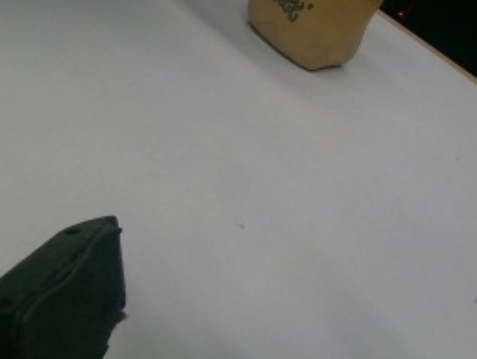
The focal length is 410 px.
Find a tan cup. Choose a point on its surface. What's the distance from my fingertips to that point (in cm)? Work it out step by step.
Where the fingertips would meet: pixel (300, 230), depth ≈ 11.2 cm
Tan cup: pixel (310, 15), depth ≈ 25.7 cm
Ahead = object depth - fingertip depth = 25.7 - 11.2 = 14.5 cm
Right of the fingertips ≈ 1.8 cm
Down from the fingertips ≈ -12.7 cm
Total distance = √(ahead² + right² + down²) = √(14.5² + 1.8² + (-12.7)²) = 19.4 cm
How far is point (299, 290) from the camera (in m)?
0.152
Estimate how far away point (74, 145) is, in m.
0.160
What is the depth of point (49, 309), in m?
0.061
